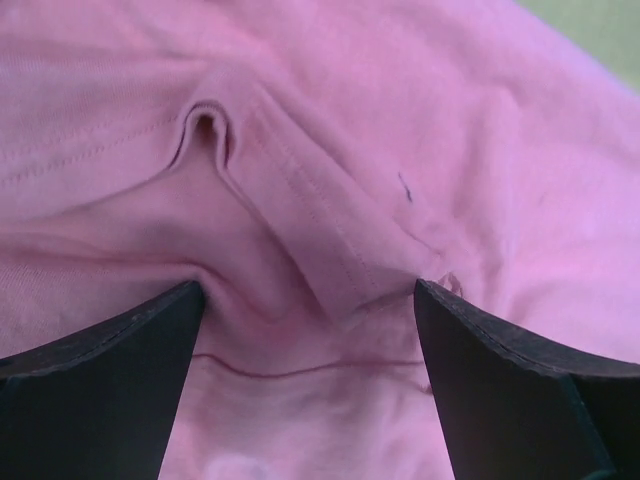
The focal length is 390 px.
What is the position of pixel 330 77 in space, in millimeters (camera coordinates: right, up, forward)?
(3, 61, 143)

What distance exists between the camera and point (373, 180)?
147 millimetres

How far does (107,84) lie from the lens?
12.2 cm

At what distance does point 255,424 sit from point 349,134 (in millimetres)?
119

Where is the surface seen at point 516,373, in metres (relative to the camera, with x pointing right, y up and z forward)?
(0.036, -0.024, 0.072)

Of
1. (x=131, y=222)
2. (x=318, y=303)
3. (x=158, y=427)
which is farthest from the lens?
(x=318, y=303)

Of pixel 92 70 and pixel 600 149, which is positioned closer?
pixel 92 70

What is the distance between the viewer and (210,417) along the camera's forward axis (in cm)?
15.2

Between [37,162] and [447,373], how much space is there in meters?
0.136

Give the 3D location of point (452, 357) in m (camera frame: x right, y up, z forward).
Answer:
(0.036, -0.031, 0.108)

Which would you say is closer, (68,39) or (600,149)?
(68,39)

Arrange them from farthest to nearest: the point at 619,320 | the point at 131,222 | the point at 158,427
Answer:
the point at 619,320, the point at 131,222, the point at 158,427

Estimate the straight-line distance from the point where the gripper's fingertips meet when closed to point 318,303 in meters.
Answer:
0.011

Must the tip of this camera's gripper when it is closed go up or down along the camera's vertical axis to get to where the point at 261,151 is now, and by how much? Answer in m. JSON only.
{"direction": "up", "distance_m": 0.048}

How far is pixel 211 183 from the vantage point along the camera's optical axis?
13.9 centimetres

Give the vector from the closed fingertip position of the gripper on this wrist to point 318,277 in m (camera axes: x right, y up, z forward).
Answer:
(0.004, 0.004, -0.001)

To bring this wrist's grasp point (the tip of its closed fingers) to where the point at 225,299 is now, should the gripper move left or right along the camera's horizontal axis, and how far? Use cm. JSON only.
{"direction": "left", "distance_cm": 3.1}

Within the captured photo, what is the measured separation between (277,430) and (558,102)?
0.181m

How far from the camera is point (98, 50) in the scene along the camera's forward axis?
122 millimetres

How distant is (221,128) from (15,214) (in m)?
0.068

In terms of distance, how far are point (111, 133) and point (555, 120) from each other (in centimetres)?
17.4

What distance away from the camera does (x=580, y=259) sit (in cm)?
18.2

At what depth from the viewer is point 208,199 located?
0.456 feet

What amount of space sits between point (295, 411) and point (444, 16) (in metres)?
0.166

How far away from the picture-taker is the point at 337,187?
13.9cm

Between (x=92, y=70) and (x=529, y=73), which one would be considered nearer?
(x=92, y=70)

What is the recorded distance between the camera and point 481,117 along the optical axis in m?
0.158
